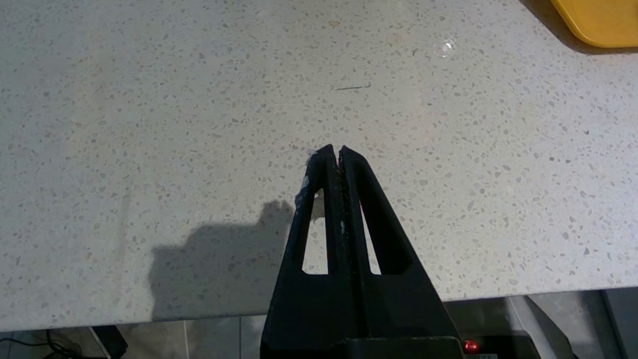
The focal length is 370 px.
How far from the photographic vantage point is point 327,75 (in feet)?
0.899

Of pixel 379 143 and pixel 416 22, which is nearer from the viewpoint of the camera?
pixel 379 143

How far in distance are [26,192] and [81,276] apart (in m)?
0.070

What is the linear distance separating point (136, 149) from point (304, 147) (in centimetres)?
11.4

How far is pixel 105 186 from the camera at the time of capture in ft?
0.778

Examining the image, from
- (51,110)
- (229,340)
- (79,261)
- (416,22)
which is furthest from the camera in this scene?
(229,340)

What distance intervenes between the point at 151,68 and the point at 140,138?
0.056m

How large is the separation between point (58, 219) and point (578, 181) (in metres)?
0.341

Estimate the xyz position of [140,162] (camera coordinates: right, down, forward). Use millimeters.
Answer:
(-119, -12, 244)

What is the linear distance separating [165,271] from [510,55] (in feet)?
0.949

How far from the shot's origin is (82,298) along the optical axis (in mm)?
214

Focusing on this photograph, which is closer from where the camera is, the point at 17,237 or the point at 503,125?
the point at 17,237

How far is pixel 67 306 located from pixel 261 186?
0.134 metres

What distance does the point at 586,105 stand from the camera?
0.913 ft

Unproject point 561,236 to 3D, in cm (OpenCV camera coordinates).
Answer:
(15.5, 3.6, 24.6)

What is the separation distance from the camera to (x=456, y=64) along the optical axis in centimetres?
28.3

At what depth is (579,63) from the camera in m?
0.290

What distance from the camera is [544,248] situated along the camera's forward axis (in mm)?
242

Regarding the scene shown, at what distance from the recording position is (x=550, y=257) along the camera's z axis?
24.1 cm

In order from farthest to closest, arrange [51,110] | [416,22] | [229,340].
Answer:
[229,340] → [416,22] → [51,110]

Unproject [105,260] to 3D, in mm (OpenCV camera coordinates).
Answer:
(-130, 49, 222)

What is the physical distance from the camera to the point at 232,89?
26.5 cm

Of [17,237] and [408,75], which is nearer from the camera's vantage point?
[17,237]
